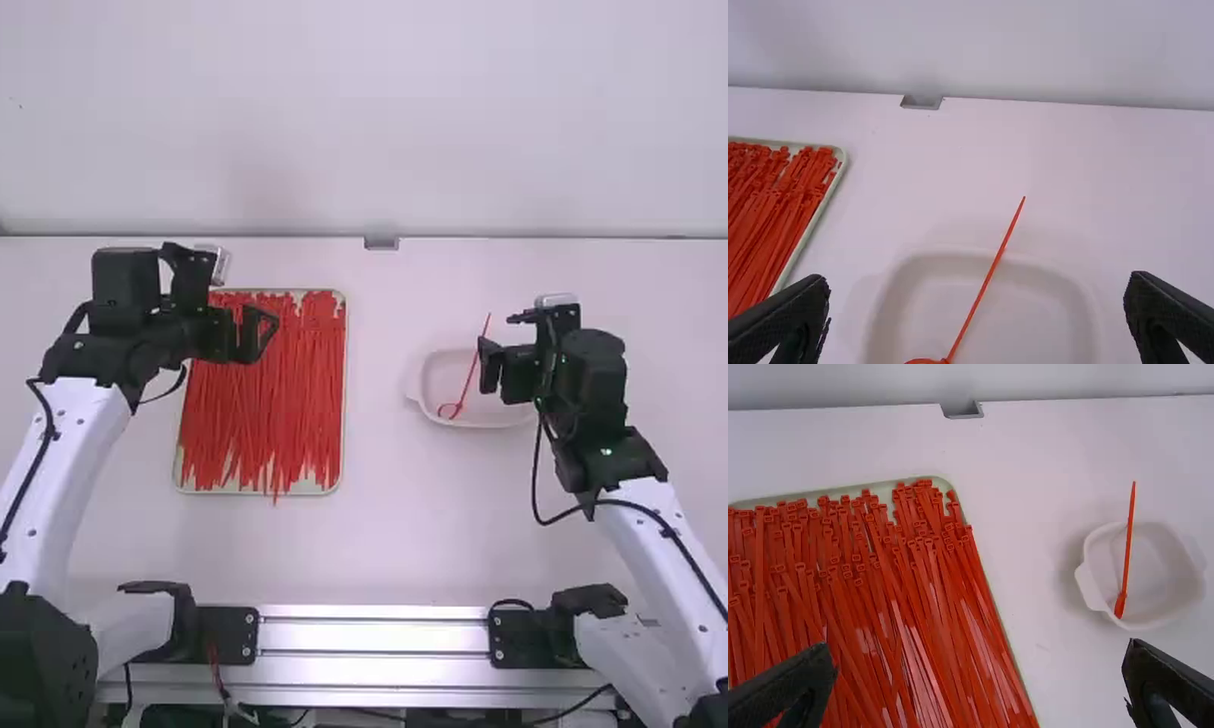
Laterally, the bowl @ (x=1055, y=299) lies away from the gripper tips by 7 cm to the right.
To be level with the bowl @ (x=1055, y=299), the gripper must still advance 14 cm.
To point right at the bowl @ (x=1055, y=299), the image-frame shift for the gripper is down.
